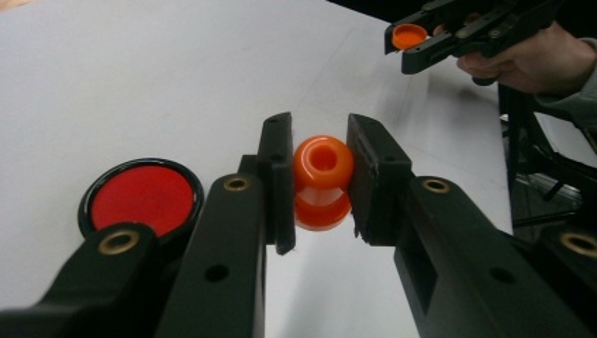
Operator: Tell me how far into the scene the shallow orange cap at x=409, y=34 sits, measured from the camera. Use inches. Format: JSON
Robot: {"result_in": 10.0}
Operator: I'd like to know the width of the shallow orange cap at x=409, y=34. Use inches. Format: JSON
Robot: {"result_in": 1.1}
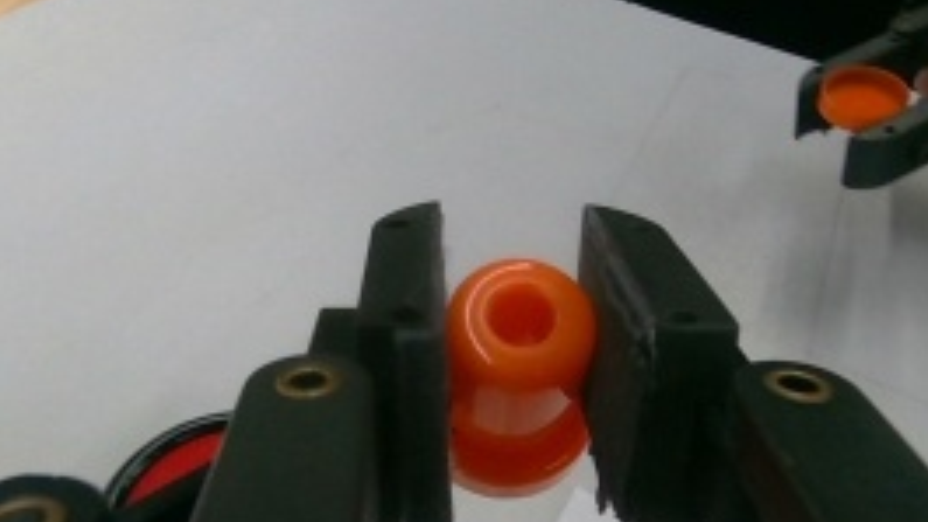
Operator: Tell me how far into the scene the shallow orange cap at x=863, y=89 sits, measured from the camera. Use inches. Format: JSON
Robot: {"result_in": 9.8}
